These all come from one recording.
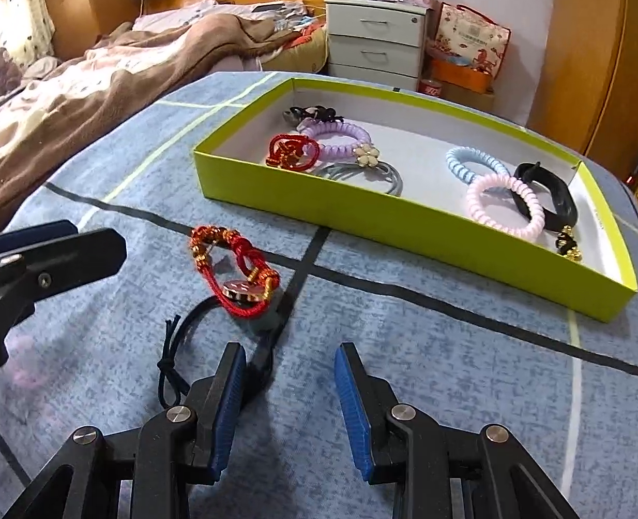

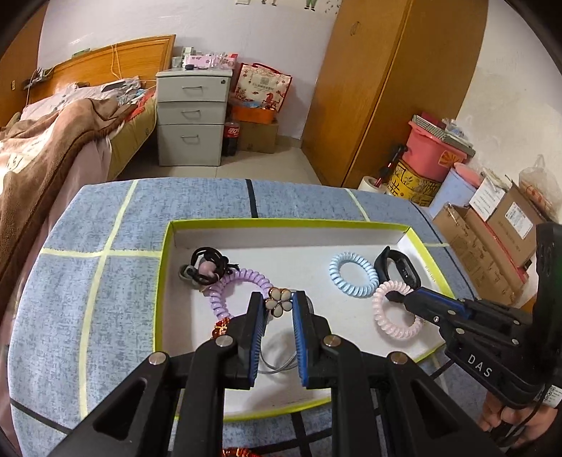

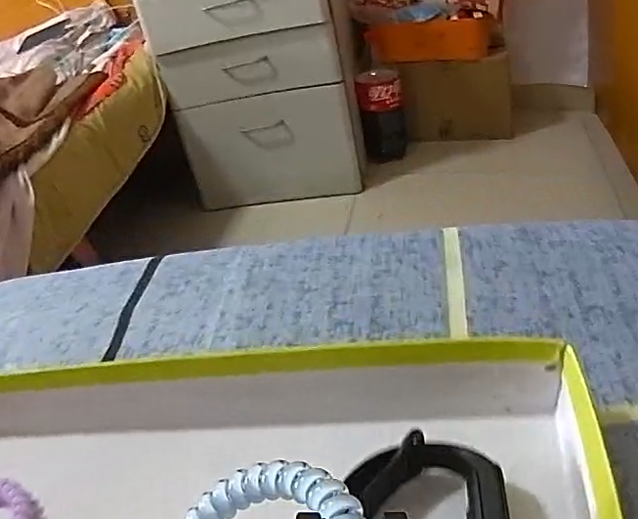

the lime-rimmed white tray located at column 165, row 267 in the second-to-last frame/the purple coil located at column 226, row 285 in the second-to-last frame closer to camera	The lime-rimmed white tray
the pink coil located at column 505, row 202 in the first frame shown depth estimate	19.3 cm
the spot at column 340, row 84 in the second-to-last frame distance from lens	103.8 cm
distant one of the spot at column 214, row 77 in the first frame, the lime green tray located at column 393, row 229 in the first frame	The spot at column 214, row 77 in the first frame
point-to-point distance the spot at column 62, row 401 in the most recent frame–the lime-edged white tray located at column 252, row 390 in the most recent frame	8.1 cm
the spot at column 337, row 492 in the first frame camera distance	8.8 cm
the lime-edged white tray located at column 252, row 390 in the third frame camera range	20.2 cm
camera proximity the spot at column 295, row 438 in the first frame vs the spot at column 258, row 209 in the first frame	The spot at column 295, row 438 in the first frame
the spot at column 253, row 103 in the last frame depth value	125.3 cm
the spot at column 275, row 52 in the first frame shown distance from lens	89.7 cm
